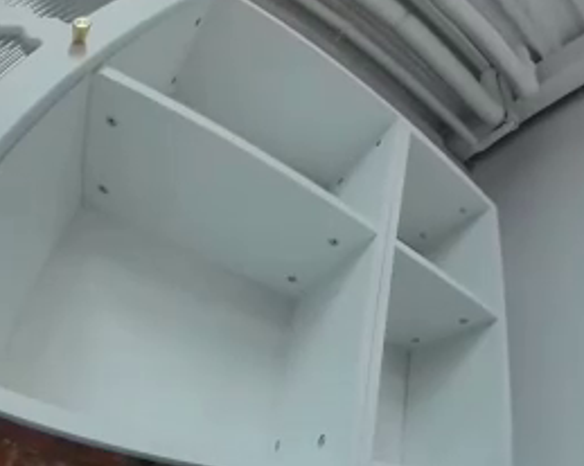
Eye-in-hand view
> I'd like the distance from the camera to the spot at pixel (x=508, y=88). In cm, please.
The spot at pixel (x=508, y=88) sits about 127.9 cm away.
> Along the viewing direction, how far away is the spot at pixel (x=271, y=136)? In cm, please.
Close to 76.7 cm.
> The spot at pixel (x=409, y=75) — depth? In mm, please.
1204 mm or so.
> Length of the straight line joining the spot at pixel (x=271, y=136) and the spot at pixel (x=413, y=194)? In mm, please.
I get 324 mm.
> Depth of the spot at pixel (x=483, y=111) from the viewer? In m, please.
Around 1.150 m.
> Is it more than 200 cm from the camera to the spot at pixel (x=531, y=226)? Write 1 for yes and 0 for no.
0
